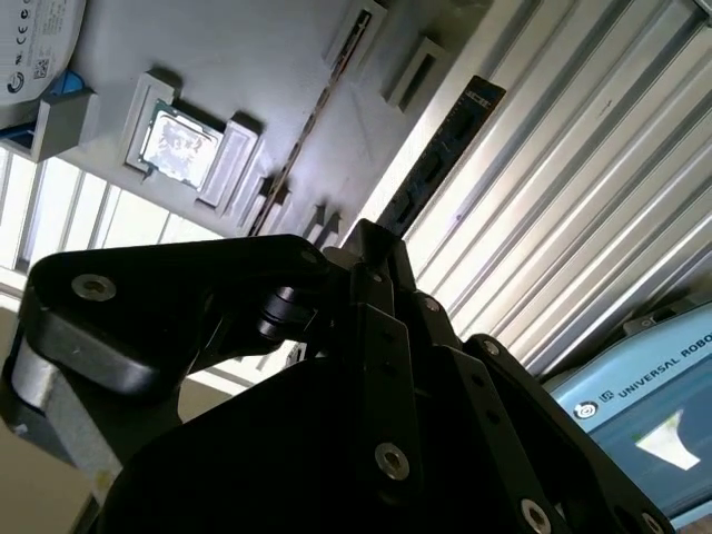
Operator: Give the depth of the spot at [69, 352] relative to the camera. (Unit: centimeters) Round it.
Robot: 7 centimeters or so.
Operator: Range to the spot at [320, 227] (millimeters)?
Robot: Around 256 millimeters.
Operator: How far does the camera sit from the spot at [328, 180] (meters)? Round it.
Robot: Estimated at 0.26 meters.
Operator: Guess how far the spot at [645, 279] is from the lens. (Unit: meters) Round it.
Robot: That's 0.31 meters.
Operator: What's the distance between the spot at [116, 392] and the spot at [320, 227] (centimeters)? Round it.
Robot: Estimated: 19 centimeters.
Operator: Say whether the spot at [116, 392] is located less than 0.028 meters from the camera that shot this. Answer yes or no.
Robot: No.
